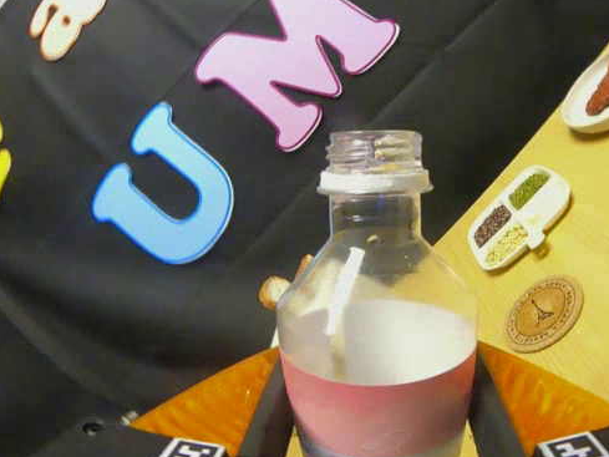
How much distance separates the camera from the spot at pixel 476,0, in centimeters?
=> About 63cm.
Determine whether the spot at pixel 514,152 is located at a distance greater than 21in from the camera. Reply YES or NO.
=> YES
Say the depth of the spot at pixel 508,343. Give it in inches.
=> Roughly 13in from the viewpoint.
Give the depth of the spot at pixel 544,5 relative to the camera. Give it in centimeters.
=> The depth is 61cm.
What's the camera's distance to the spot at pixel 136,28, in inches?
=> Its depth is about 28in.
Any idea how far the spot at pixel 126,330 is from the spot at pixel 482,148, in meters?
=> Straight line: 0.90m.
